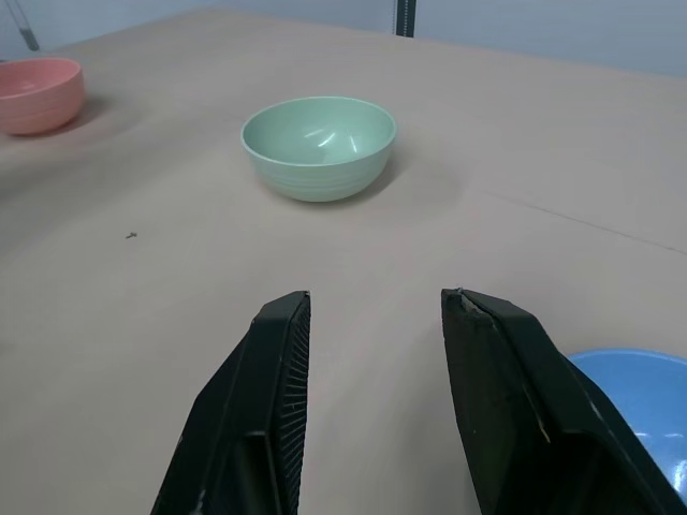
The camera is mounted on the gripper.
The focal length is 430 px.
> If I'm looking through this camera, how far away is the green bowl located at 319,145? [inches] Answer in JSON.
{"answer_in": 16.2}
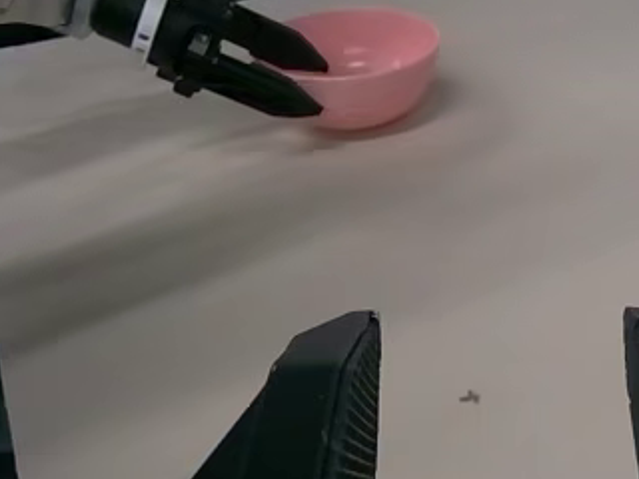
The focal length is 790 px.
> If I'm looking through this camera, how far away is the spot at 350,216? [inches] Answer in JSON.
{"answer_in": 18.0}
